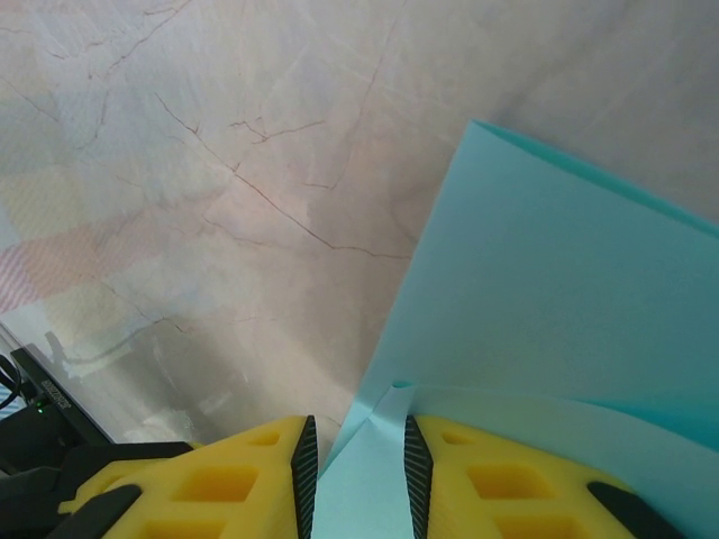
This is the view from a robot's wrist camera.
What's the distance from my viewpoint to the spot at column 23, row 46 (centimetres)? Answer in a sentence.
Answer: The picture puts the spot at column 23, row 46 at a depth of 14.5 cm.
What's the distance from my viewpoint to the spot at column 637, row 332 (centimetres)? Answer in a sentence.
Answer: The picture puts the spot at column 637, row 332 at a depth of 5.6 cm.
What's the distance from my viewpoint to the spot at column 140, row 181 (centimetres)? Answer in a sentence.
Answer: The picture puts the spot at column 140, row 181 at a depth of 12.9 cm.
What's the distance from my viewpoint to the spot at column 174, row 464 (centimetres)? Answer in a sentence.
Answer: The picture puts the spot at column 174, row 464 at a depth of 6.8 cm.
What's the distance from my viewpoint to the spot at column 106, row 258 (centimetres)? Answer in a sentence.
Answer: The picture puts the spot at column 106, row 258 at a depth of 17.2 cm.
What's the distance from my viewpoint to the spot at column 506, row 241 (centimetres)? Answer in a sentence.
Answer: The picture puts the spot at column 506, row 241 at a depth of 6.3 cm.
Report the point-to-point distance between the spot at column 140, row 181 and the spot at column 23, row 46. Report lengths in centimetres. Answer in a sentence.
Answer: The actual distance between the spot at column 140, row 181 and the spot at column 23, row 46 is close to 6.9 cm.
